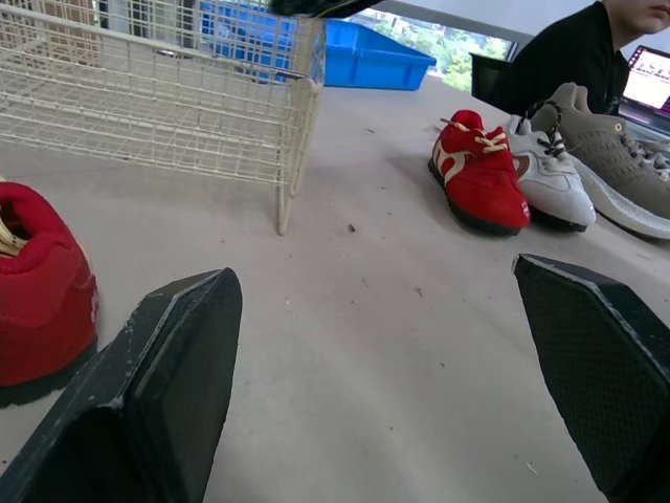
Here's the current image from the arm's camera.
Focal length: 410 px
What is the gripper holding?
Nothing, it's empty
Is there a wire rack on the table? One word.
Yes
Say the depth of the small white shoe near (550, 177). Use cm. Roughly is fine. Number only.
41
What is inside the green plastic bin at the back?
The plastic bin at the back is blue, not green, and its contents can't be seen.
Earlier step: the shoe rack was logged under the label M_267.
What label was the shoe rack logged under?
M_267
